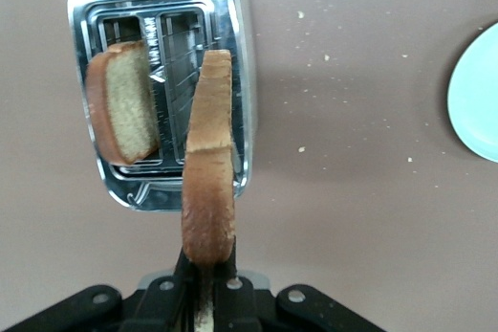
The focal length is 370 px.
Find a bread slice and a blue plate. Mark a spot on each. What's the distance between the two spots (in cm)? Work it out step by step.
Bread slice: pixel (118, 86), depth ~ 30.5 cm
Blue plate: pixel (491, 89), depth ~ 46.7 cm
Gap in the image plane ~ 42.4 cm
Depth gap = 46.7 - 30.5 = 16.2 cm
Distance = sqrt(gap in the image plane**2 + depth gap**2) = sqrt(42.4**2 + 16.2**2) = 45.4 cm
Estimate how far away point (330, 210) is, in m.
0.548
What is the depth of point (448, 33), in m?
0.463
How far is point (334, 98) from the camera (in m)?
0.500
